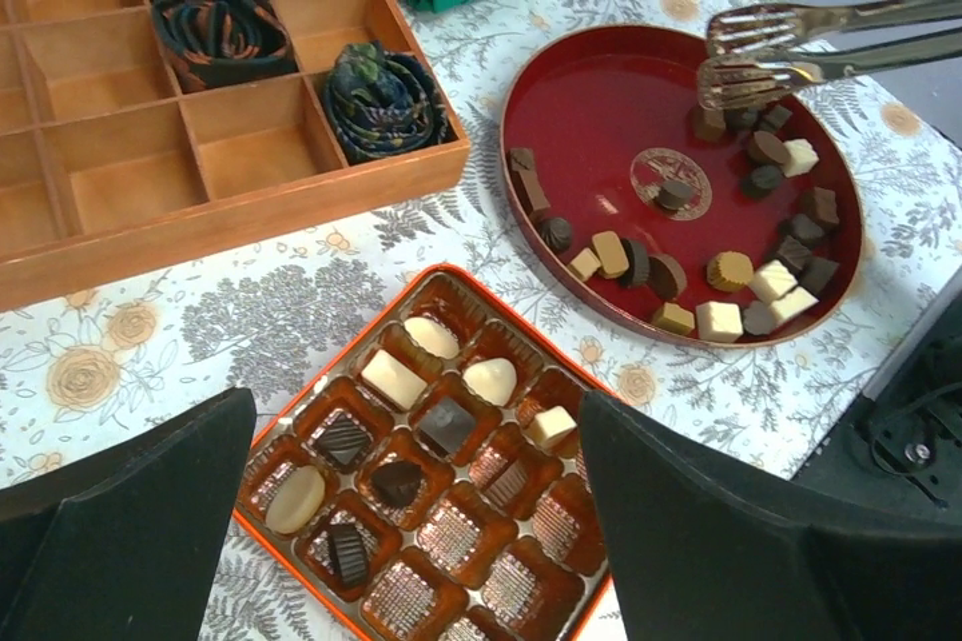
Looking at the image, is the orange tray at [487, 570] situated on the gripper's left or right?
right
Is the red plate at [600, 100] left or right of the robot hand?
right
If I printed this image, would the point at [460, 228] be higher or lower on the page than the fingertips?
higher
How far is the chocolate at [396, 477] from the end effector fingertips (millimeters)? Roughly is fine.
187
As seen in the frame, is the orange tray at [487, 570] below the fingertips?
yes
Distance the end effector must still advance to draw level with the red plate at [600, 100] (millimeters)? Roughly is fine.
381
